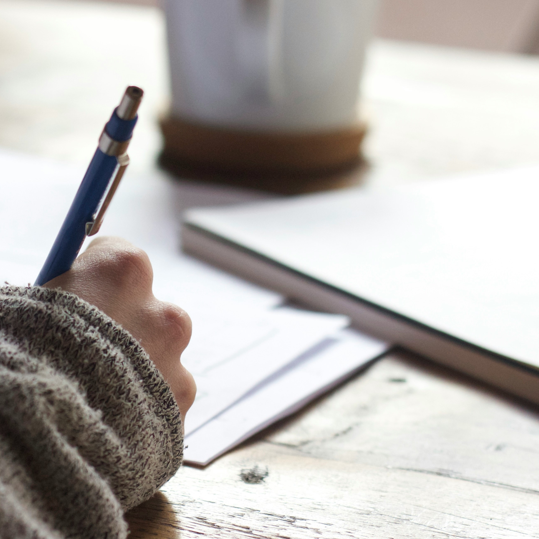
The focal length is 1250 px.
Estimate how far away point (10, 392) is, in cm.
40.1
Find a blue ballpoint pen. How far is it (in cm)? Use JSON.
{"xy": [95, 187], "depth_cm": 47.4}
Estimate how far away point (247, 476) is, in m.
0.474
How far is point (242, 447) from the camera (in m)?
0.493
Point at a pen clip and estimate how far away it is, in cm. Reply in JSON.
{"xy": [107, 198], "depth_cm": 48.1}
